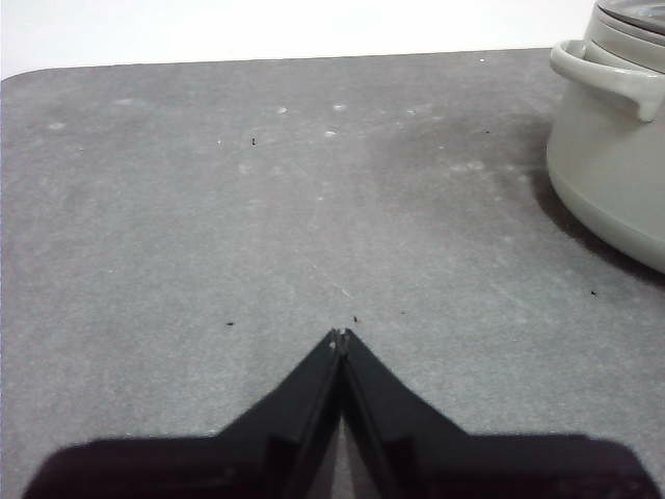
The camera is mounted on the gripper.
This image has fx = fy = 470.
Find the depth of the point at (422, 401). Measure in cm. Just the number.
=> 9.0
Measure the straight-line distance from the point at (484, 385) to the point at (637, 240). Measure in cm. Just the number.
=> 13.4
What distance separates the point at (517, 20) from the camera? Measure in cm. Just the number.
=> 70.3
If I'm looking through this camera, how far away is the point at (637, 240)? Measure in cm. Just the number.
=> 28.1
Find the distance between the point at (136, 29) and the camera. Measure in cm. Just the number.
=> 65.3
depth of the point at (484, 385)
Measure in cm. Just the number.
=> 23.8
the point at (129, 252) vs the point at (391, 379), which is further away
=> point at (129, 252)
